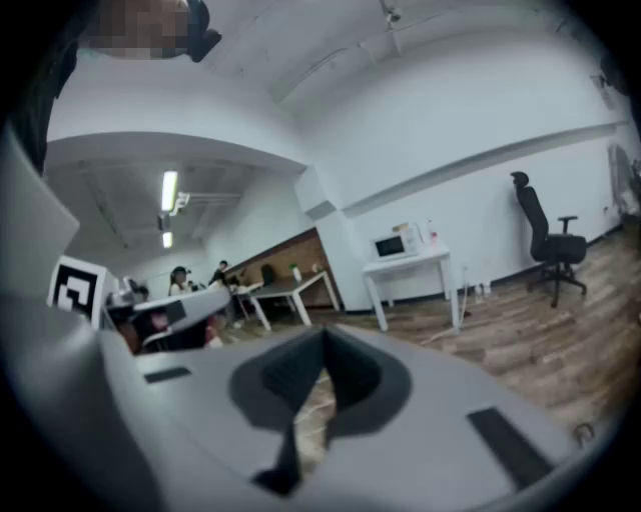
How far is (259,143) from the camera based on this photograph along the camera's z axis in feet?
4.00

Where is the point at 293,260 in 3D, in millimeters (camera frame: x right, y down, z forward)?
(-576, 144, 2734)

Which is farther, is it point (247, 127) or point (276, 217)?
point (276, 217)

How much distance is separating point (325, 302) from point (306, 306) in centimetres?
47.5

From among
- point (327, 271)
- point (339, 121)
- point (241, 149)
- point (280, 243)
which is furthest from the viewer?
point (280, 243)

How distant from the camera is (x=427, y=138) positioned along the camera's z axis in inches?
47.69

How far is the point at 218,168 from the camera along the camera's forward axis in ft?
8.18

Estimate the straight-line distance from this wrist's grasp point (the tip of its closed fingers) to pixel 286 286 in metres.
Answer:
2.14

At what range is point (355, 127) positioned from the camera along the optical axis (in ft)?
5.15

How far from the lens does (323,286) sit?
100.03 inches

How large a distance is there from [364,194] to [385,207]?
0.31m

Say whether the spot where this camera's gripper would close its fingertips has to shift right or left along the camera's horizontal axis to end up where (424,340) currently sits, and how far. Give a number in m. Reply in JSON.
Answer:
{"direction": "right", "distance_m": 0.921}

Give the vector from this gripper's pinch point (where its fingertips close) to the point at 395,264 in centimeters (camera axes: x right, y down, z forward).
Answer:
(63.3, 5.3, 117.5)

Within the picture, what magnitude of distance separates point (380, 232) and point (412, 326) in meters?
1.17

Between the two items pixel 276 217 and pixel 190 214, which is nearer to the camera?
pixel 276 217

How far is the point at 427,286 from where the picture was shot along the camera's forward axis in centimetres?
166.8

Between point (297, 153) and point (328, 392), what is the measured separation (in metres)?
2.55

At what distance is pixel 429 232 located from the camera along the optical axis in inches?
60.74

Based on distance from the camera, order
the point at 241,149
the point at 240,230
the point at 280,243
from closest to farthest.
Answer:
1. the point at 241,149
2. the point at 280,243
3. the point at 240,230

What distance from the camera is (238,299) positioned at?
11.713ft

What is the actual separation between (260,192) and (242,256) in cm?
173.9

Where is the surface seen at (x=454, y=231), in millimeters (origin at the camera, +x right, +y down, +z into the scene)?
(1457, -240, 1394)

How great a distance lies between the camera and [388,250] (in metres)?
1.39

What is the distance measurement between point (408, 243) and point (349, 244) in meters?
0.81

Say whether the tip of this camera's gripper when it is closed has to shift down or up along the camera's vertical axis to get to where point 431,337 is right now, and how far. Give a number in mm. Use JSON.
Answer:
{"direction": "down", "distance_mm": 736}

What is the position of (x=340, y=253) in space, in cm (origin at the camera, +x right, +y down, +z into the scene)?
(19.8, 1.1, 201.6)

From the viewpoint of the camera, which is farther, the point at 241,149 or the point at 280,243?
the point at 280,243
